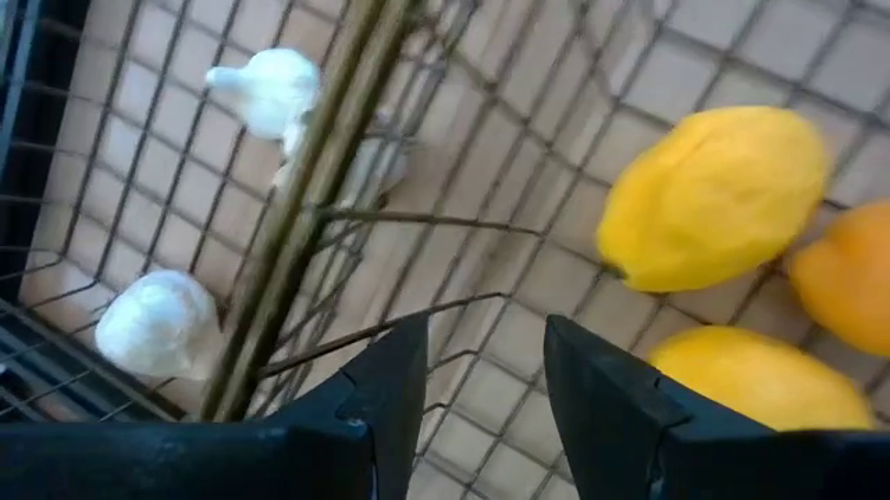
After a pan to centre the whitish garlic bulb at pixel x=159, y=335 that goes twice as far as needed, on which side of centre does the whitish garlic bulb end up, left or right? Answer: Right.
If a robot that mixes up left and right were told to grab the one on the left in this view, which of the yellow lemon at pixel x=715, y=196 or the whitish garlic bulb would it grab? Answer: The yellow lemon.
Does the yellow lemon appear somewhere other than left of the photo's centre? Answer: Yes.
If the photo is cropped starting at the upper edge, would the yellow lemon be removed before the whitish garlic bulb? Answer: Yes.
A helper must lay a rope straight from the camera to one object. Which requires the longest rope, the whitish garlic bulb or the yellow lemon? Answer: The whitish garlic bulb.
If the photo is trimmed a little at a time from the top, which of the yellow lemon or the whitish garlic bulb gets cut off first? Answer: The yellow lemon.
